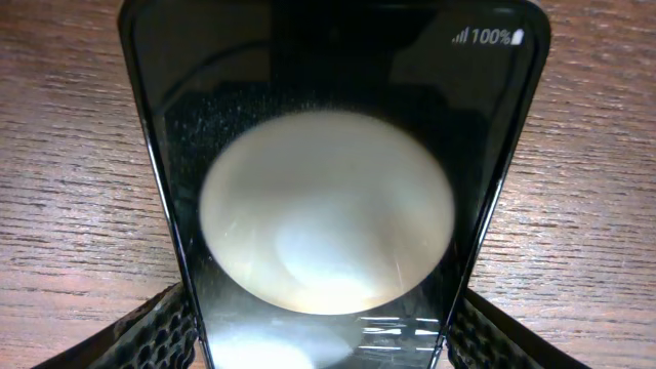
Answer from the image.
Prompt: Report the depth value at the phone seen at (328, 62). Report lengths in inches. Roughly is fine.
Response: Around 2 in

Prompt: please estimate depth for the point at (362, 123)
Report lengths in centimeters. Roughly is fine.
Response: Around 6 cm

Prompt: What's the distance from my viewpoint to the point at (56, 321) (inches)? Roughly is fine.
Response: Around 4 in

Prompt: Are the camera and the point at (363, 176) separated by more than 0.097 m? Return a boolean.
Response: False

